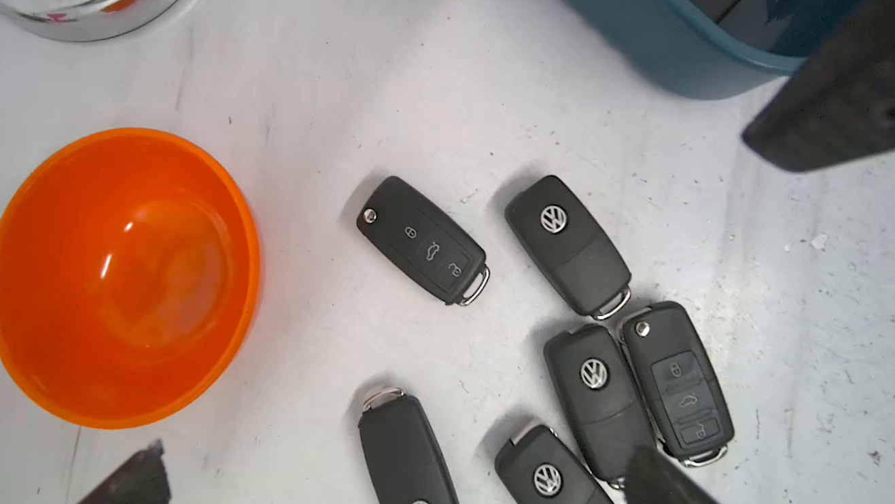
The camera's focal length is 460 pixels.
Input: How far off are the gripper fingertips from the black flip car key at (665, 349) (cm)? Return JSON.
Output: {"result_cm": 17.0}
Input: How far is the orange bowl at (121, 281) beyond where the jaws currently end, along the gripper axis (cm)? Return JSON.
Output: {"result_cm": 11.6}
Input: Compared with the jaws, is the orange bowl on the left or the right? Return JSON.
Output: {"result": "left"}
